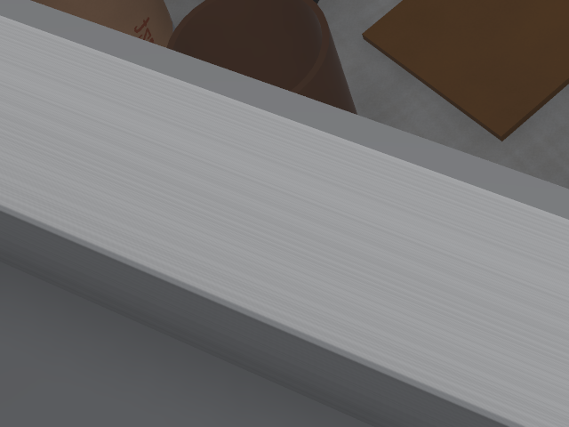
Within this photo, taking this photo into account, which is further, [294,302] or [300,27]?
[300,27]

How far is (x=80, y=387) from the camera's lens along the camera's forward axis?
0.798 m

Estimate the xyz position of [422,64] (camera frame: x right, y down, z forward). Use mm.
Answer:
(64, -69, 855)

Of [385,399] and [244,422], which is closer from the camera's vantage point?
[385,399]

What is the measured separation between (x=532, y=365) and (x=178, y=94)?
0.150 meters

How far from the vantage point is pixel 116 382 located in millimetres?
795

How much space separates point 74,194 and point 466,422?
6.98 inches

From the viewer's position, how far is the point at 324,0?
2.944 ft

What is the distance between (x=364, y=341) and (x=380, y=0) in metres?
0.254

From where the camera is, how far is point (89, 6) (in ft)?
2.616

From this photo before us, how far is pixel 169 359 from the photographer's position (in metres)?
0.795

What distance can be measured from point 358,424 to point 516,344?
155 millimetres

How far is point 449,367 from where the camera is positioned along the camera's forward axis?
662 mm

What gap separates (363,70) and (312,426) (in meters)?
0.190

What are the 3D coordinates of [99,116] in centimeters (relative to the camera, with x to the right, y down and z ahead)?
(-6.6, -3.4, 65.2)

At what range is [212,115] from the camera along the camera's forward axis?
60.1 cm

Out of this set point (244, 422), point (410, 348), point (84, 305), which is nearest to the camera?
point (410, 348)

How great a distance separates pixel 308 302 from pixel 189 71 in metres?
0.126

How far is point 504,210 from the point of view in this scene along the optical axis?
54.4 cm

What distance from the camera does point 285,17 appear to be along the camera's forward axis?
78.1 centimetres

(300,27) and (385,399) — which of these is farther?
(300,27)

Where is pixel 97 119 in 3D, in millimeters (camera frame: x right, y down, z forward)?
(-67, -33, 655)

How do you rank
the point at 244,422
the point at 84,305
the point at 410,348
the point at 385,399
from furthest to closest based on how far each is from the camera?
the point at 84,305 > the point at 244,422 > the point at 385,399 > the point at 410,348
